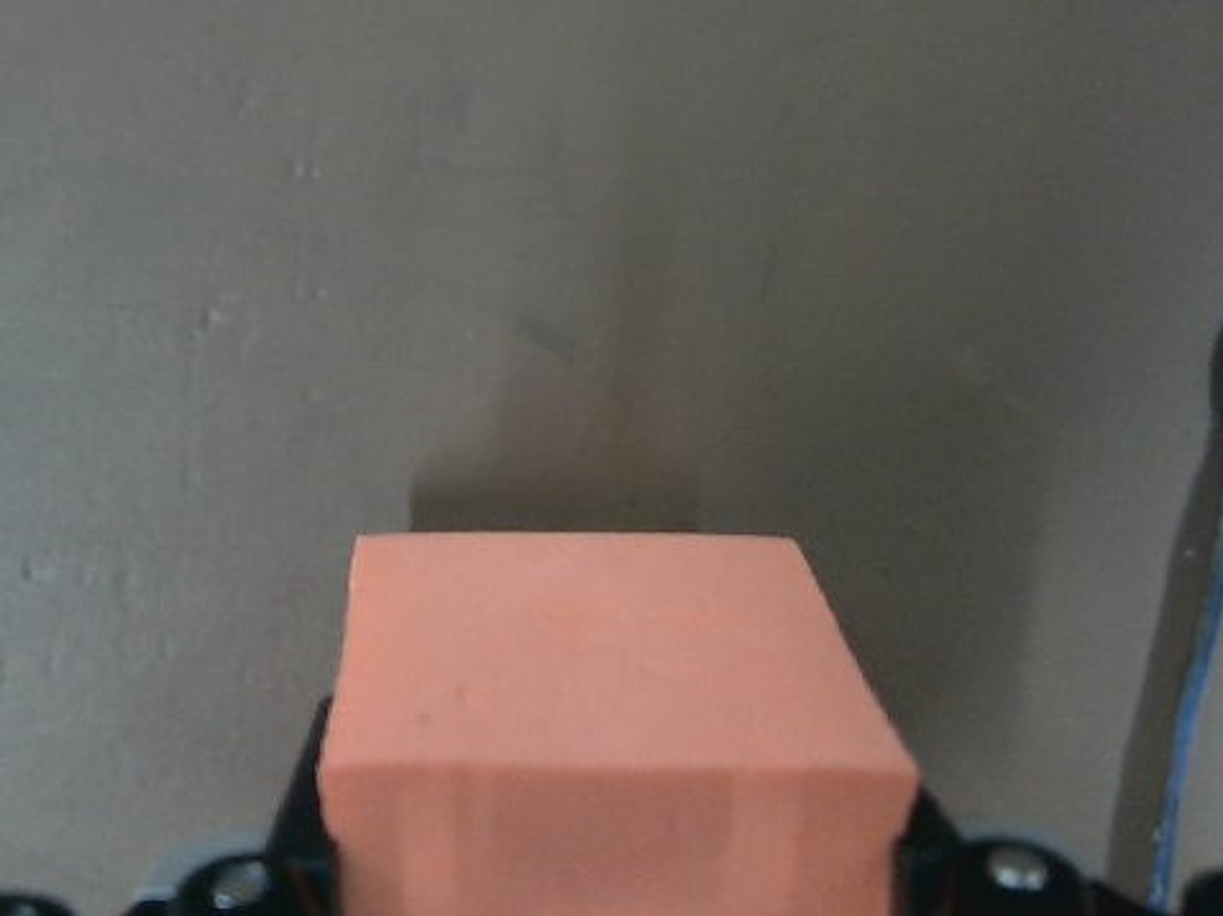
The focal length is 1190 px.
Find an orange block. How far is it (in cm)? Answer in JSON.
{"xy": [602, 735], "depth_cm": 12.2}
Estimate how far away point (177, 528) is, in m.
0.18
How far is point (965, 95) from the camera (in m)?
0.17
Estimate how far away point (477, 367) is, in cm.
17.7
